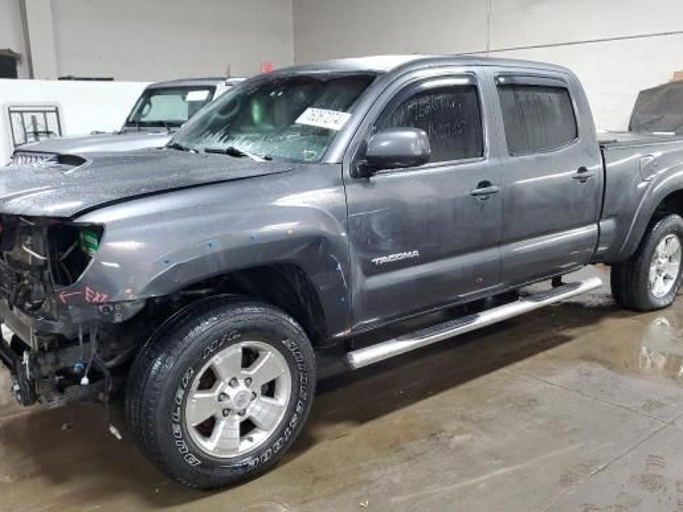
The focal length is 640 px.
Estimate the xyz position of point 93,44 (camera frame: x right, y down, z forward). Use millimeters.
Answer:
(-5340, -4552, 13829)

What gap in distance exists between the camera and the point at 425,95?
3311mm

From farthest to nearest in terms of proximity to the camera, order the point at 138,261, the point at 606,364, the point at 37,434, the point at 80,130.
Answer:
the point at 80,130, the point at 606,364, the point at 37,434, the point at 138,261

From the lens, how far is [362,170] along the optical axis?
2950 millimetres

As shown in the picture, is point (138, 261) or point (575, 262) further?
point (575, 262)

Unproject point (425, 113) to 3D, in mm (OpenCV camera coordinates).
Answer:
(432, -734, 3309)

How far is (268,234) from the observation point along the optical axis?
259cm

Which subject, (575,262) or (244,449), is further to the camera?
(575,262)

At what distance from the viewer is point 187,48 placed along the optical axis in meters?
15.4

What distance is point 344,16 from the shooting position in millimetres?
16052

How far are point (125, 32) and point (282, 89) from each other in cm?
1231

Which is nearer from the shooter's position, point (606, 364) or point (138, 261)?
point (138, 261)

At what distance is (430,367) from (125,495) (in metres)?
2.02

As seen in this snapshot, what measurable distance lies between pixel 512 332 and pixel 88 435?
9.64 feet

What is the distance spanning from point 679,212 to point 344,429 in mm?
3500

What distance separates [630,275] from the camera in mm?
4844

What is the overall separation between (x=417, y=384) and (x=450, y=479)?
1.03 metres

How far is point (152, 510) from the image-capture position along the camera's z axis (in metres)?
2.59

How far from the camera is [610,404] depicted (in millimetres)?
3467

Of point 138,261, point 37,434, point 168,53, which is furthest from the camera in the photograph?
point 168,53

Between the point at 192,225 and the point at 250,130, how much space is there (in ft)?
3.75

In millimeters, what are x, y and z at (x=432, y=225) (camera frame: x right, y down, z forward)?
(452, -151, 3200)

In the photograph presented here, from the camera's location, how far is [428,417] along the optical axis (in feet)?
11.0
